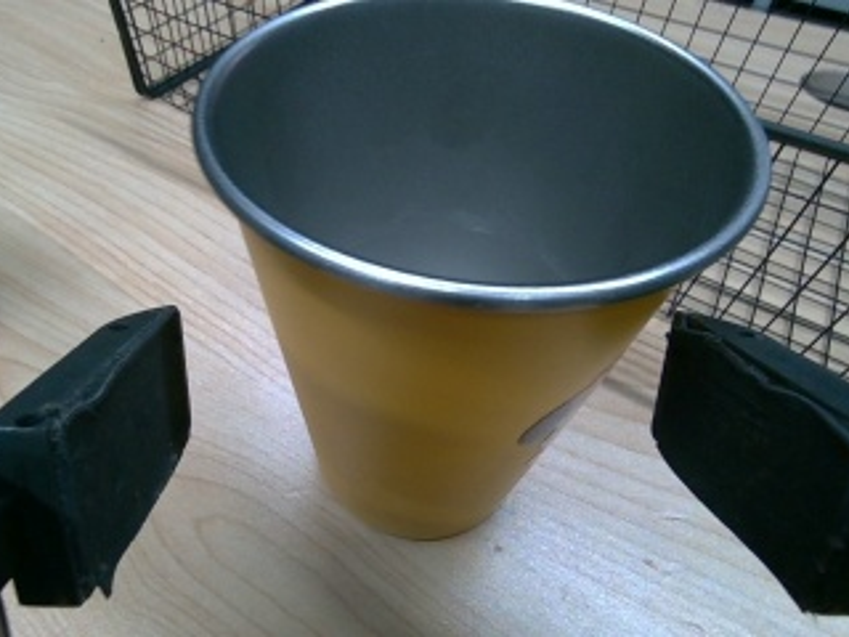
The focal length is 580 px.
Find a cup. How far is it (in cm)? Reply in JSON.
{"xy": [484, 163], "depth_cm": 13.6}
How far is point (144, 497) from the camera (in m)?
0.079
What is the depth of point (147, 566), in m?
0.152
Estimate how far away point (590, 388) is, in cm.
9.1
